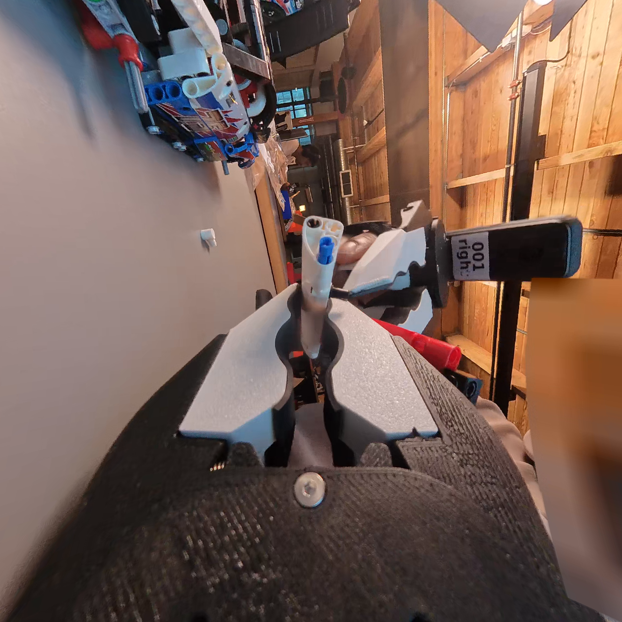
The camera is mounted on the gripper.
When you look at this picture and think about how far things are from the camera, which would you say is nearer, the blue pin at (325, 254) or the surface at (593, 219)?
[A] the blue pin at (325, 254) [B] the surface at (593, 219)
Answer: A
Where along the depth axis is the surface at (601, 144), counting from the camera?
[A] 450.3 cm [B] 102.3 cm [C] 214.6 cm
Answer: C
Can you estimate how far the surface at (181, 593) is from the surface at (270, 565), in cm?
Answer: 1.3 cm
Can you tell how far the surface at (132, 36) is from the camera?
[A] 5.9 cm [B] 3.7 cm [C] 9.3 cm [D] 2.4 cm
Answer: C
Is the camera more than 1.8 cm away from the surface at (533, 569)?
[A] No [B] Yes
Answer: B
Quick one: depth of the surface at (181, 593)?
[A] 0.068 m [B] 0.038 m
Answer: B
